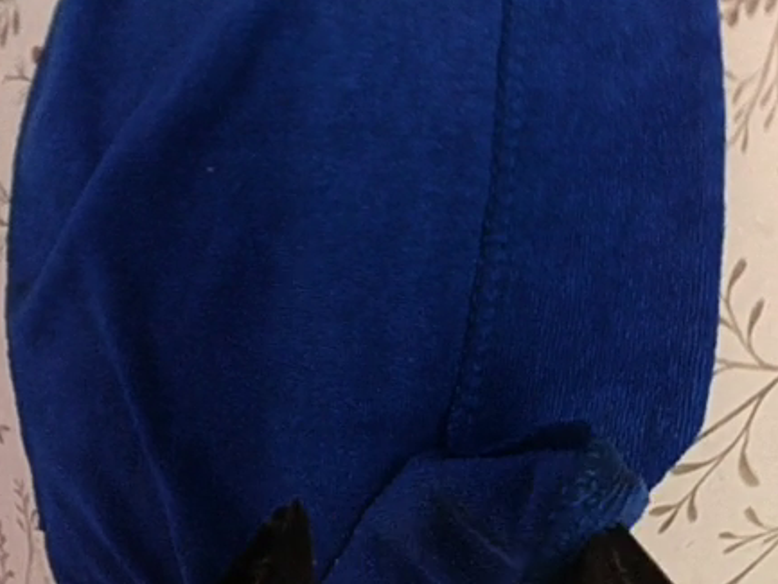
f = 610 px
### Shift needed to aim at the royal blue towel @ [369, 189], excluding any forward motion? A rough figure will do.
1 inch left and 1 inch up to line up with the royal blue towel @ [369, 189].

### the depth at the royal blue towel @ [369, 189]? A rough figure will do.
The royal blue towel @ [369, 189] sits about 6 inches away.

